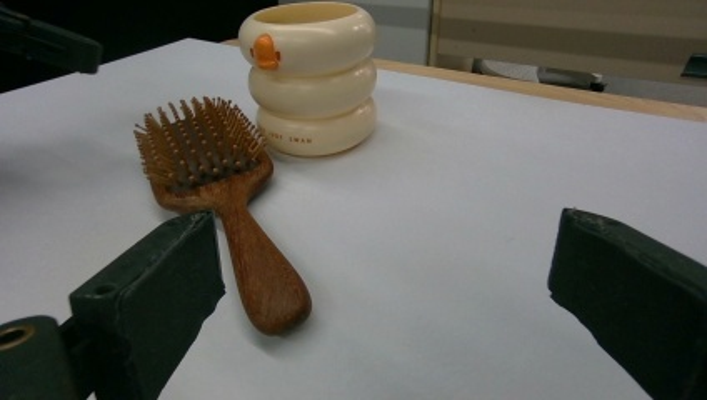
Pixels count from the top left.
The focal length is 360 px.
**Question:** The spot at column 681, row 380 vs the brush at column 207, row 167: is the first one nearer the camera?
(A) Yes
(B) No
**Answer:** (A)

**Question:** Check if the spot at column 29, row 252 is closer to camera than the spot at column 551, row 110.
(A) Yes
(B) No
**Answer:** (A)

**Question:** 60 centimeters: is the spot at column 494, row 20 farther than that from the camera?
(A) No
(B) Yes
**Answer:** (B)

**Question:** Depth reading at the spot at column 220, row 137?
(A) 15.9 centimeters
(B) 9.7 centimeters
(C) 5.9 centimeters
(D) 26.2 centimeters
**Answer:** (D)

**Question:** I'd like the distance from the camera to the spot at column 486, row 335.
(A) 16.4 centimeters
(B) 24.9 centimeters
(C) 37.8 centimeters
**Answer:** (A)

**Question:** The spot at column 217, row 32 closer than 63 centimeters to the lens?
(A) Yes
(B) No
**Answer:** (B)

